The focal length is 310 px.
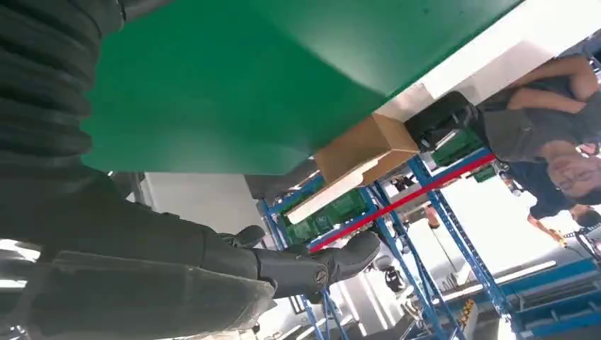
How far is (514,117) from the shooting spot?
1469 mm

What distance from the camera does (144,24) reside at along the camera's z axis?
0.30 meters

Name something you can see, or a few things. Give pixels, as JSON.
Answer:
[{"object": "mat", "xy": [283, 71]}]

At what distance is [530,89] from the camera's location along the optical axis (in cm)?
141.4

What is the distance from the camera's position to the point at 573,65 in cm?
132.2

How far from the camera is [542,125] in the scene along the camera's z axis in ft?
4.59

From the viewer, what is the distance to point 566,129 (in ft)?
4.45
